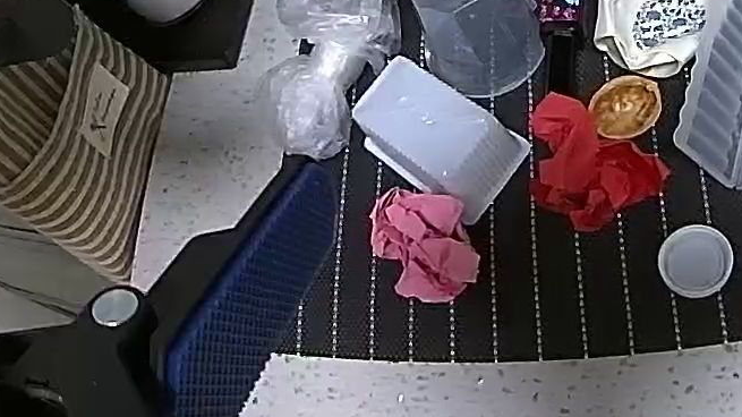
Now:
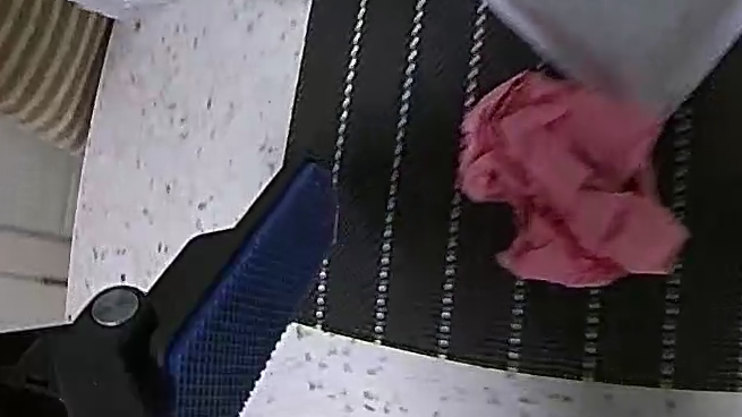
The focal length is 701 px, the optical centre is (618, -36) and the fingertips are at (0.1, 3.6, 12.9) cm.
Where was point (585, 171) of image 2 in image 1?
[428, 227]
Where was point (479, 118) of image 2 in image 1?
[377, 210]
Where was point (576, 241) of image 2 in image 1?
[430, 271]
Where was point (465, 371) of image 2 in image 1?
[385, 365]
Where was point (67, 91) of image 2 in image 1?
[119, 234]
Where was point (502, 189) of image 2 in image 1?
[393, 249]
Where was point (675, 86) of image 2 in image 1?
[487, 195]
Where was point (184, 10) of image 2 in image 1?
[198, 178]
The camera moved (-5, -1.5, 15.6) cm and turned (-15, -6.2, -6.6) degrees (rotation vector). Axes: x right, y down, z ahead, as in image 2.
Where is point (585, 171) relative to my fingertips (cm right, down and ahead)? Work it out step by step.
Same point in image 1: (428, 227)
Lens distortion: too large to triangulate
Depth ~ 14.4 cm
Right of the camera = (x - centre x) * depth / focal length = (585 - 618) * 14.4 / 701 = -0.7 cm
Down from the camera = (y - centre y) * depth / focal length = (171 - (-36)) * 14.4 / 701 = 4.3 cm
Offset = (right, down, depth) - fingertips = (-0.7, 4.3, 14.4) - (0.1, 3.6, 12.9) = (-0.8, 0.7, 1.5) cm
Between the fingers? maybe
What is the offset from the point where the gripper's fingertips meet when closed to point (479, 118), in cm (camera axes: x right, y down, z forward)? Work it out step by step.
Same point in image 1: (377, 210)
Lens distortion: too large to triangulate
Depth ~ 15.0 cm
Right of the camera ~ -3.1 cm
Down from the camera ~ 3.4 cm
Offset = (right, down, depth) - fingertips = (-3.1, 3.4, 15.0) - (0.1, 3.6, 12.9) = (-3.2, -0.2, 2.1) cm
Between the fingers? no
